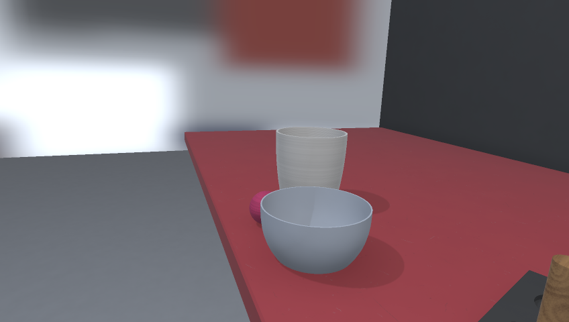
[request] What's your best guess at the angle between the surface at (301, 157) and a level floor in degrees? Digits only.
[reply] 88
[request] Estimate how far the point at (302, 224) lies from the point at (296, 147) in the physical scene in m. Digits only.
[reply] 0.098
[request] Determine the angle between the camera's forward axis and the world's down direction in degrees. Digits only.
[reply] 76
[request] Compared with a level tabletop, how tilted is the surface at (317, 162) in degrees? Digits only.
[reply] 86
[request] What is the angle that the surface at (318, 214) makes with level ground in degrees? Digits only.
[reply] 72
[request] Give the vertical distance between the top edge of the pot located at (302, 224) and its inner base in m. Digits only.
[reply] 0.043
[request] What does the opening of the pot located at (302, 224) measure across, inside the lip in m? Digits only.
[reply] 0.105
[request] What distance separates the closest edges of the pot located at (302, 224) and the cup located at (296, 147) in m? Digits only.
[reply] 0.049
